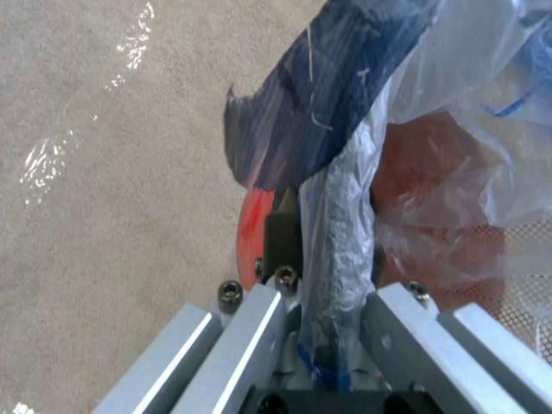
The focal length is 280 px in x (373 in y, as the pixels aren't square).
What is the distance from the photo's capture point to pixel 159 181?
0.42m

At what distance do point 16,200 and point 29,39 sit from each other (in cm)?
17.5

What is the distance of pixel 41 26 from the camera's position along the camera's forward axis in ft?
1.30

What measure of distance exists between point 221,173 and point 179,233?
0.10m

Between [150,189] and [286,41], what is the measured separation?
1.137 ft

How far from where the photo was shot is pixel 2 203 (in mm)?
339

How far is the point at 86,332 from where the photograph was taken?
0.34m

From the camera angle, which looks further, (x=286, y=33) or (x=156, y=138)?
(x=286, y=33)

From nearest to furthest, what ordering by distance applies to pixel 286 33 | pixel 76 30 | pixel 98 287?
pixel 98 287 → pixel 76 30 → pixel 286 33

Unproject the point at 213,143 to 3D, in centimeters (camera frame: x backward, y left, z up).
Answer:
(-46.2, 10.3, 7.8)

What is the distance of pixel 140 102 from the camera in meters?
0.43

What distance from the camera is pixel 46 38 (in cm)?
39.6

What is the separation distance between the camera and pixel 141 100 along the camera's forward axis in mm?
430

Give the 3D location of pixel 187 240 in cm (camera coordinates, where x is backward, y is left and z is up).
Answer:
(-41.4, 13.0, -3.8)

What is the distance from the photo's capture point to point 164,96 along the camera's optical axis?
447 mm

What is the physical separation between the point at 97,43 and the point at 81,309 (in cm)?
29.3

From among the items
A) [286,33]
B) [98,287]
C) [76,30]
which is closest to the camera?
[98,287]

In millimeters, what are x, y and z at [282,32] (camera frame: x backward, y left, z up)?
(-570, -13, 265)

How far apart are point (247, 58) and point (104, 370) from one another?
43.1cm

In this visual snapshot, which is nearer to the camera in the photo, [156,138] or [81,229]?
[81,229]

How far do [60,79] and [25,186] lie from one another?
0.405 feet

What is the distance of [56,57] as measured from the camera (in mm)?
397

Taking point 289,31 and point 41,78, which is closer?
point 41,78
